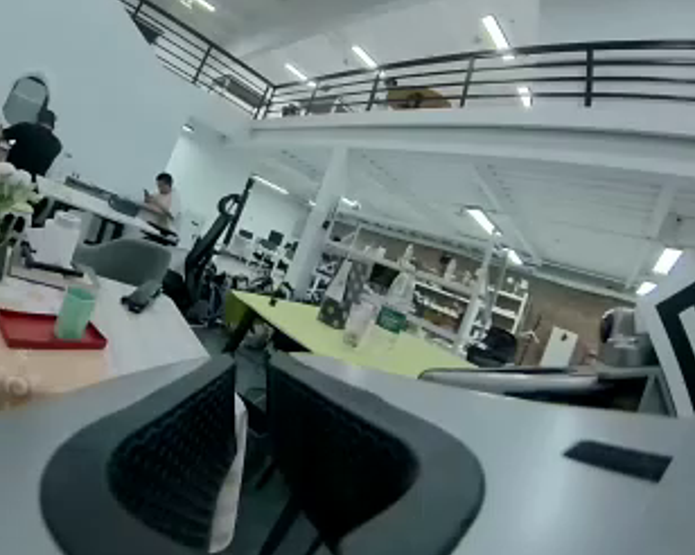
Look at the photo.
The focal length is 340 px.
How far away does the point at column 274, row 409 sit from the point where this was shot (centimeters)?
10.7 centimeters

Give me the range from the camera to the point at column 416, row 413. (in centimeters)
8.4 centimeters

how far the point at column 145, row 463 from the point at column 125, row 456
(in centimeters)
0.7 centimeters

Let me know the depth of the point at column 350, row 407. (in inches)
3.3 inches

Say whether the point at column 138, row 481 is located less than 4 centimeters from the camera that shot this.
Nope

